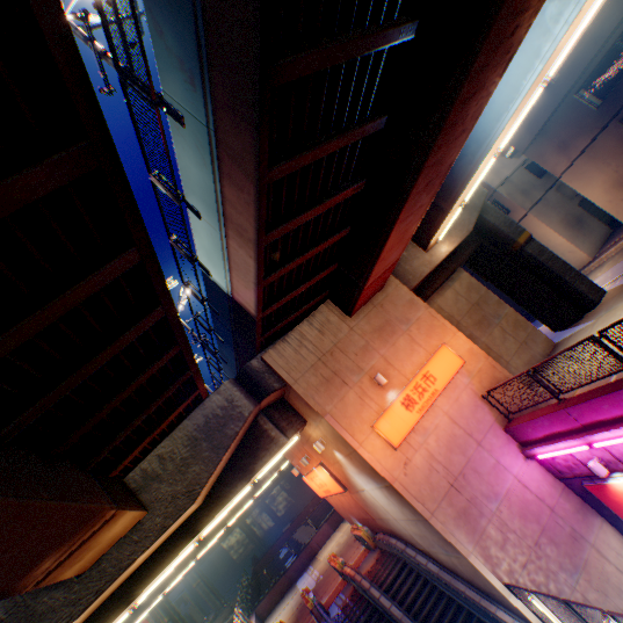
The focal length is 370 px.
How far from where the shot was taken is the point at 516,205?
2875cm

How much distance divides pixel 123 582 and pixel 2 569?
636cm

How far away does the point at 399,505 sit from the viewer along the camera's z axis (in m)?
12.3

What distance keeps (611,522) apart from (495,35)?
47.5 ft

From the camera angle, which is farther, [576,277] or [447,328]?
[576,277]

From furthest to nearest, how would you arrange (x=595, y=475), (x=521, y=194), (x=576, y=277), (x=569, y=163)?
(x=521, y=194)
(x=569, y=163)
(x=576, y=277)
(x=595, y=475)

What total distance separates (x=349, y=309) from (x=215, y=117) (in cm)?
862

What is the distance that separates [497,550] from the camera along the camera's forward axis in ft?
35.9

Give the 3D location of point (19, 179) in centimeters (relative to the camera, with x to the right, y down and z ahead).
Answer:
(-281, -126, 373)

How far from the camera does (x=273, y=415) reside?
1385 centimetres

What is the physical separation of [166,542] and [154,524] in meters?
1.52

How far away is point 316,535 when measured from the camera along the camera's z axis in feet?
90.4

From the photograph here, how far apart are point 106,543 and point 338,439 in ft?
23.7

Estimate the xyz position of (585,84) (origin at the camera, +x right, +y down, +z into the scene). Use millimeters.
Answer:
(16799, -13862, 22915)

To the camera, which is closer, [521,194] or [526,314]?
[521,194]

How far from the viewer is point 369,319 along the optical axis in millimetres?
14358

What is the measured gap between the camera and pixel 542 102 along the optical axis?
2411cm

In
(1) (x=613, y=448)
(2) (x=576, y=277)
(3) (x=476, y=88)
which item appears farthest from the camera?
(2) (x=576, y=277)

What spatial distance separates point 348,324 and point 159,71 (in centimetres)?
963

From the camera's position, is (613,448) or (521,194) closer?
(613,448)

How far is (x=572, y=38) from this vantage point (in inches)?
401

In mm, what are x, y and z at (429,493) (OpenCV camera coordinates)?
(3802, 5859, 11519)

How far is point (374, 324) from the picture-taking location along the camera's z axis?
46.9ft
